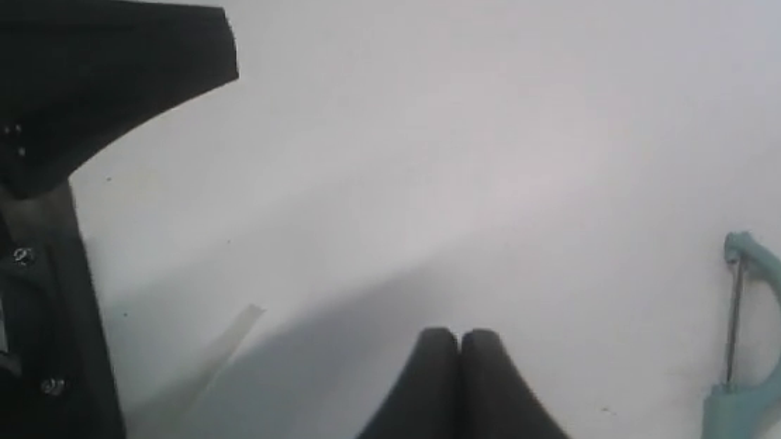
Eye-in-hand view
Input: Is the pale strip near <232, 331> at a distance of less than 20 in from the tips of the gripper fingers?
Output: yes
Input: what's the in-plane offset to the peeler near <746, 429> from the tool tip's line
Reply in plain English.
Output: 4.4 in right and 3.8 in down to line up with the peeler near <746, 429>.
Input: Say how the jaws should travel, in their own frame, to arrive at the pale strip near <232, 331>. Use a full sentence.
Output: Move the gripper 4.0 in left, 3.9 in down and 7.5 in forward.
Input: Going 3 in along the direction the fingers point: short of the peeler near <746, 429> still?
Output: yes
